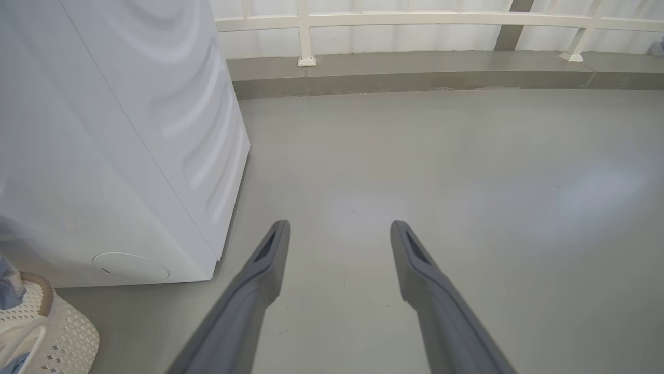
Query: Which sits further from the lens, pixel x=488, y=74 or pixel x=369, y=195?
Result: Pixel x=488, y=74.
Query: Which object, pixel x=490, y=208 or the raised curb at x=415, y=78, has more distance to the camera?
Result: The raised curb at x=415, y=78.
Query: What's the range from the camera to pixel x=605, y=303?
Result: 36.7 centimeters.
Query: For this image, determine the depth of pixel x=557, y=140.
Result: 69.3 centimeters.
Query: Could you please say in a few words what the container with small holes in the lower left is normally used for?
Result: Holding laundry or clothes
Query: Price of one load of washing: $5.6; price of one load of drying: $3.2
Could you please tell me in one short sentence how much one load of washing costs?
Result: One load of washing costs $5.6.
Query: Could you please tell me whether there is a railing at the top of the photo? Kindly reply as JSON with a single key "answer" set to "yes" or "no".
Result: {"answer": "yes"}
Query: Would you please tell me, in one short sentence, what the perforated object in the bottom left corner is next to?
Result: The perforated basket is next to a large white appliance.
